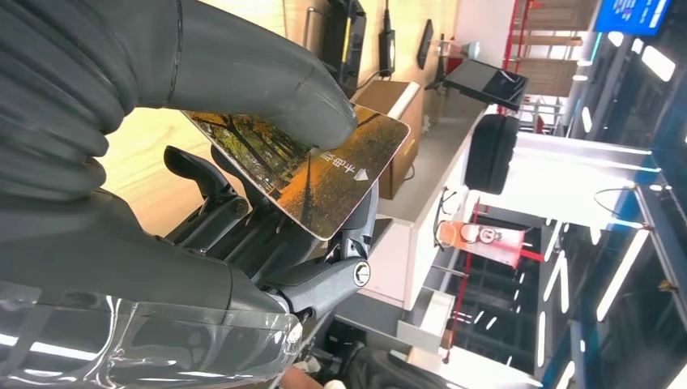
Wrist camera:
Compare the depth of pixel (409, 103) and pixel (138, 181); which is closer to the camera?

Pixel (138, 181)

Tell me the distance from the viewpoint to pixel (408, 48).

110.5 cm

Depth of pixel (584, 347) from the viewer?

310.8 cm

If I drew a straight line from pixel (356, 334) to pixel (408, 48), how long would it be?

230.5 cm

